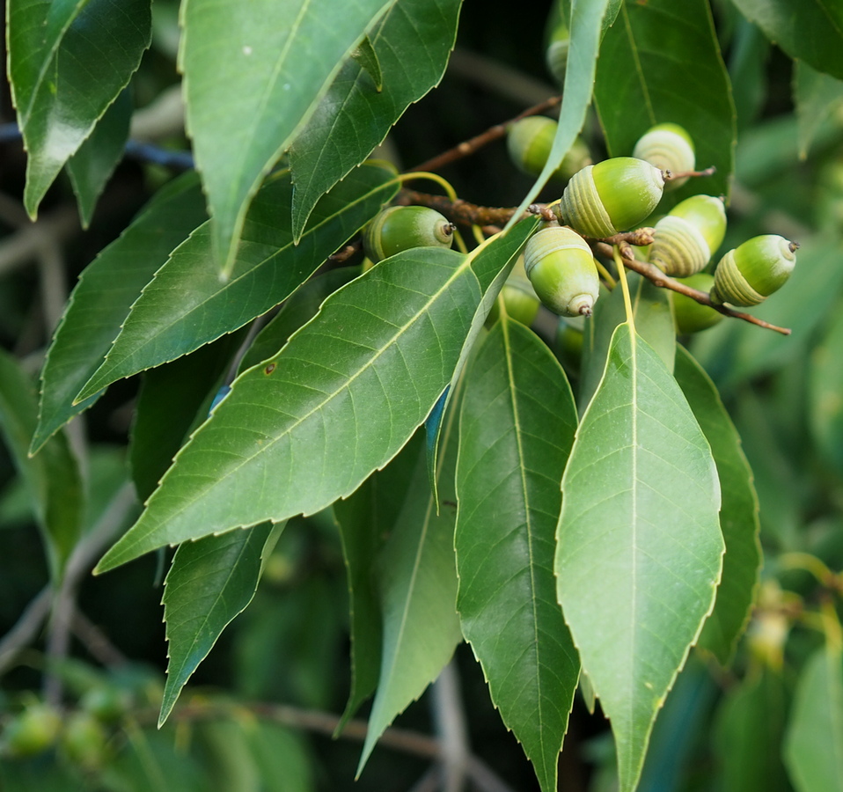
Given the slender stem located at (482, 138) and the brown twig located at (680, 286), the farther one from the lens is the slender stem.
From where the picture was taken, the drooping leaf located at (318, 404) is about 0.23 m away.
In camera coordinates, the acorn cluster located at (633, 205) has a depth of 0.24 m.
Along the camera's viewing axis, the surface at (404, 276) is 0.23 m out.
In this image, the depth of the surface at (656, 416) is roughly 0.23 m.
